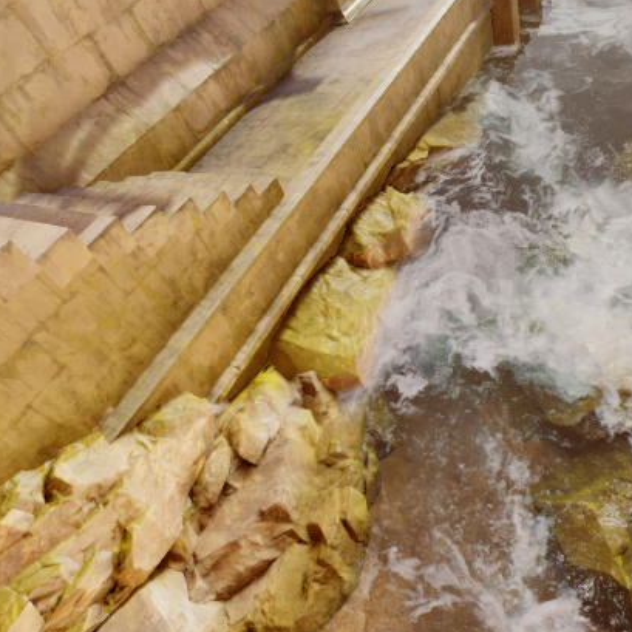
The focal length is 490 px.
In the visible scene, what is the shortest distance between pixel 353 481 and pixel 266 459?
865 mm

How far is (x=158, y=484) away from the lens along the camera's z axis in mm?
4359

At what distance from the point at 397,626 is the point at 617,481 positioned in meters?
2.23

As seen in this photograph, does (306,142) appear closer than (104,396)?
No

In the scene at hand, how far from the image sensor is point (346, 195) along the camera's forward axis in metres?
6.49

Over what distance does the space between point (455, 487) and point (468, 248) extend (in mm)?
4047

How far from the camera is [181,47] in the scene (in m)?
7.17

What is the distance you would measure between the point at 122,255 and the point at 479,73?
8.28 meters

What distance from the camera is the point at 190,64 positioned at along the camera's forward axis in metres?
7.18

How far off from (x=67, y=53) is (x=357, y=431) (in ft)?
18.7

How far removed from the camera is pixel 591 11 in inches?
429

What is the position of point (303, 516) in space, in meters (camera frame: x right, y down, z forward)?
(-0.10, 1.83, 4.65)

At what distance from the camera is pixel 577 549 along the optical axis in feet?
13.1

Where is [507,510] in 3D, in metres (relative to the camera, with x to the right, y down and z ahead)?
(1.75, 1.75, 4.48)

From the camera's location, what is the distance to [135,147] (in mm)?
6571

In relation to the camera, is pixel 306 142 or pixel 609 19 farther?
pixel 609 19

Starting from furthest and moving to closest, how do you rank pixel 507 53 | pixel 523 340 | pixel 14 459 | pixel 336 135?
1. pixel 507 53
2. pixel 336 135
3. pixel 523 340
4. pixel 14 459

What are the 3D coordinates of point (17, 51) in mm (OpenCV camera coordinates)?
(-3367, -3013, 5654)

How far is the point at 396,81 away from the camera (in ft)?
22.8

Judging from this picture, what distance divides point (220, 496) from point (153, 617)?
106 cm

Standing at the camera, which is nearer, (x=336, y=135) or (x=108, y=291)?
(x=108, y=291)

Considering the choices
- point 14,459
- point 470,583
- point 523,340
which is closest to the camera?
point 14,459

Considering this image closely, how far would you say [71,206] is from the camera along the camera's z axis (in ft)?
16.7
